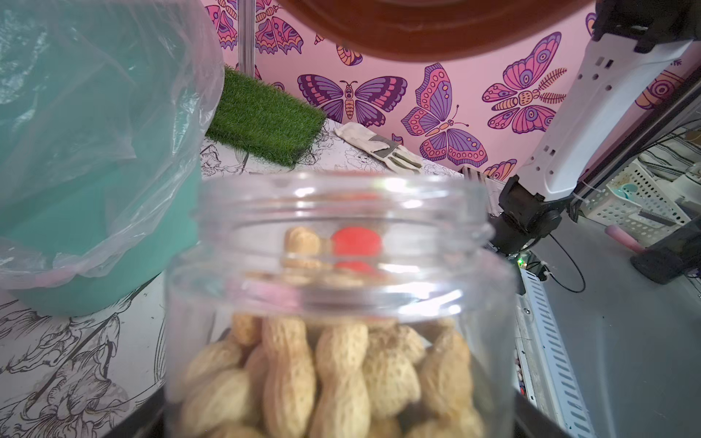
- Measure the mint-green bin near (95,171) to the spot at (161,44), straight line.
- Roughly 9.0cm in a straight line.
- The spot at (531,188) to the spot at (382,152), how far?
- Best guess: 35.7cm.
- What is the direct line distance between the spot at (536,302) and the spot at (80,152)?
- Straight line: 59.9cm.
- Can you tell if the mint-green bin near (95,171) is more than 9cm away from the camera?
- yes
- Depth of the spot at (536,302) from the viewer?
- Close to 42.9cm.
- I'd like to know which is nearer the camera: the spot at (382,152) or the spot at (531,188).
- The spot at (531,188), by the look of it.
